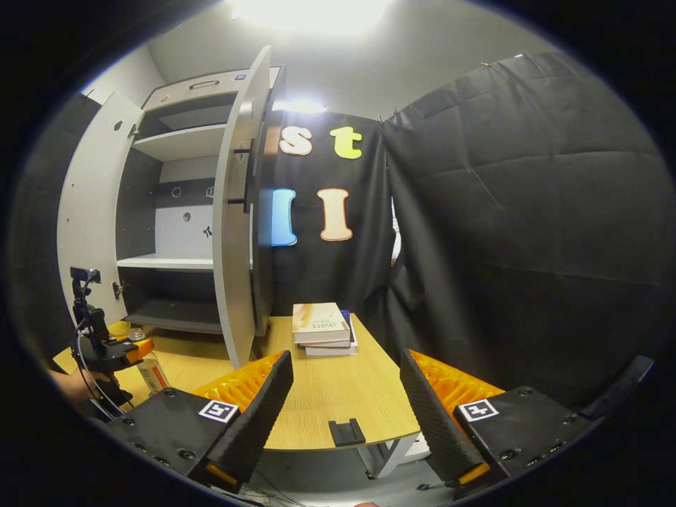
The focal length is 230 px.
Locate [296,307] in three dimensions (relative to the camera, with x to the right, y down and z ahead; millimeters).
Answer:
(-164, 240, 853)

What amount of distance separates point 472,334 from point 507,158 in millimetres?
732

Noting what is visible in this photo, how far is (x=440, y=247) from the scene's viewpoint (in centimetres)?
88.3

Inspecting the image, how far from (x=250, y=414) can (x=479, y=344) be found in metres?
0.85

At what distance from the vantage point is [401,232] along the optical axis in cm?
115.8

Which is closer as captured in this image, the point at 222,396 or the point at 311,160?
the point at 222,396

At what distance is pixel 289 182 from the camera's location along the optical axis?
1.10m

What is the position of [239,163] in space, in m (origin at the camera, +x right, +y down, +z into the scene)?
(-0.188, -0.193, 0.365)

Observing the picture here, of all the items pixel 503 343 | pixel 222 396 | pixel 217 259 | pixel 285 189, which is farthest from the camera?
pixel 285 189

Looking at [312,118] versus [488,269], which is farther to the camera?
[312,118]

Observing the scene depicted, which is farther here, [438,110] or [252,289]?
[438,110]

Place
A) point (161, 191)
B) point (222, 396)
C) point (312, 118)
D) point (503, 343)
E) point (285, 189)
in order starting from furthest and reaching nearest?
point (312, 118) → point (285, 189) → point (161, 191) → point (503, 343) → point (222, 396)

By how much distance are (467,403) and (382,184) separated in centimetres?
132.2

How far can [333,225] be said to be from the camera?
1173 millimetres

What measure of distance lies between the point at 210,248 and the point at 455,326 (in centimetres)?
104.7

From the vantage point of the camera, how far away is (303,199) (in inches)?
44.30

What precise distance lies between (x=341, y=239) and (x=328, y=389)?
84.6cm

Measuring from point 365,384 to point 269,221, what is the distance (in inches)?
27.81

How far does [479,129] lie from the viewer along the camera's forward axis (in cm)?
61.8

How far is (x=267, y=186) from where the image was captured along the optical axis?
702 millimetres

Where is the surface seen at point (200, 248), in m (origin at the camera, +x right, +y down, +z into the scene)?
(-0.574, -0.028, 0.810)

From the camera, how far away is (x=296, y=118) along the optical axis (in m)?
1.15

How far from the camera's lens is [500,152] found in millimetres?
552
